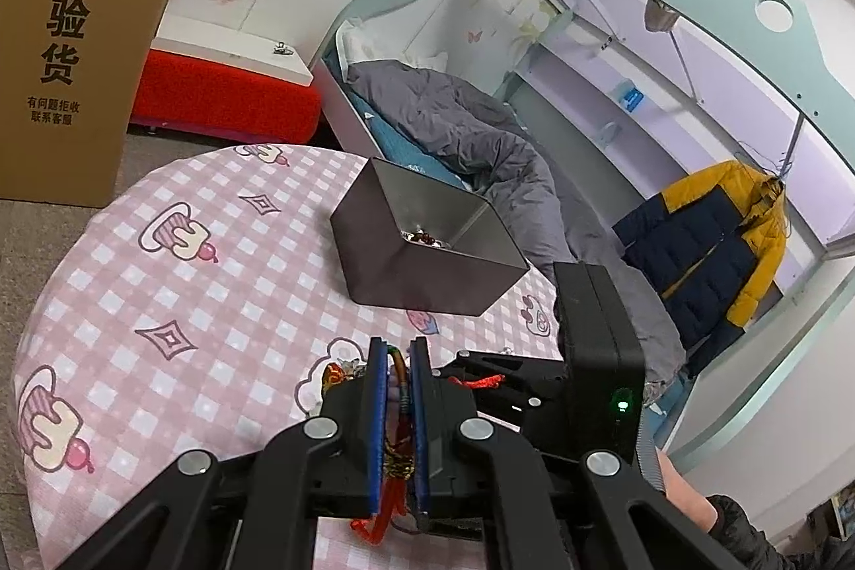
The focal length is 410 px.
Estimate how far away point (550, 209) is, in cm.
110.1
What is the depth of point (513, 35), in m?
2.007
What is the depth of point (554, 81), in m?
2.043
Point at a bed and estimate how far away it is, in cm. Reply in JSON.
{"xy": [461, 131], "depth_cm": 140.0}
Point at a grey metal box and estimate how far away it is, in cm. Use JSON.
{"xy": [428, 254], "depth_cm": 27.3}
